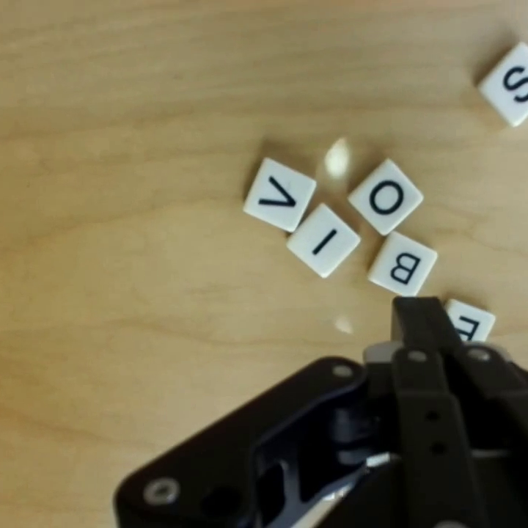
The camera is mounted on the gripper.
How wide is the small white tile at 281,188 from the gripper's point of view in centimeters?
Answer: 1.9 centimeters.
